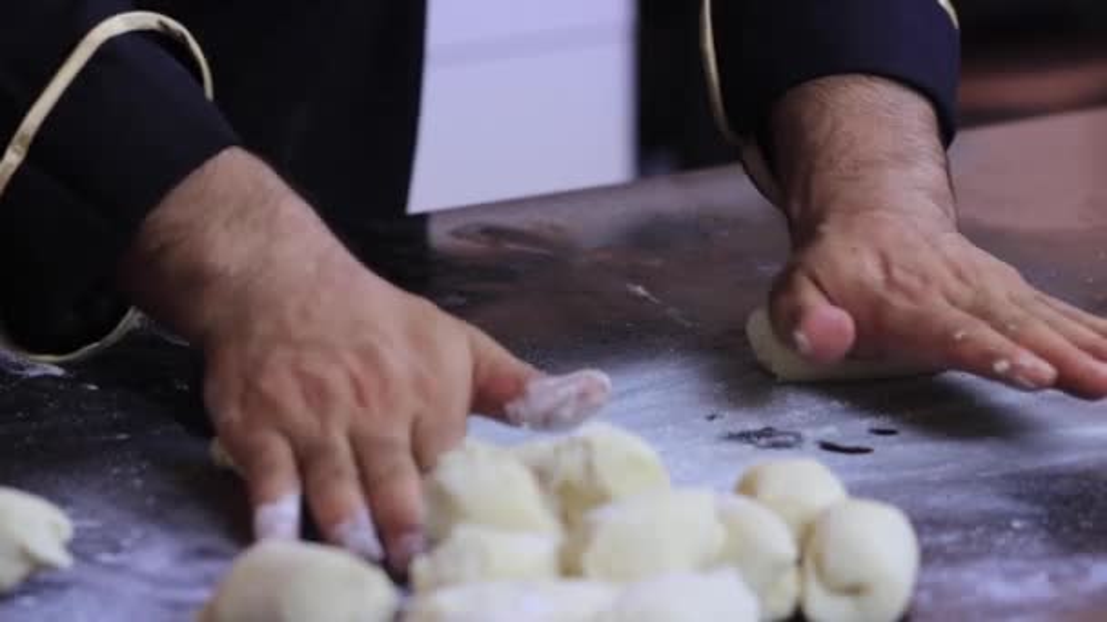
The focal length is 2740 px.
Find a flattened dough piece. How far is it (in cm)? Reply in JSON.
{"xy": [812, 370], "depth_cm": 127.1}
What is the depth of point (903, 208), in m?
1.33
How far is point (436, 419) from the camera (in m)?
1.14
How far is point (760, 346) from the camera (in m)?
1.29
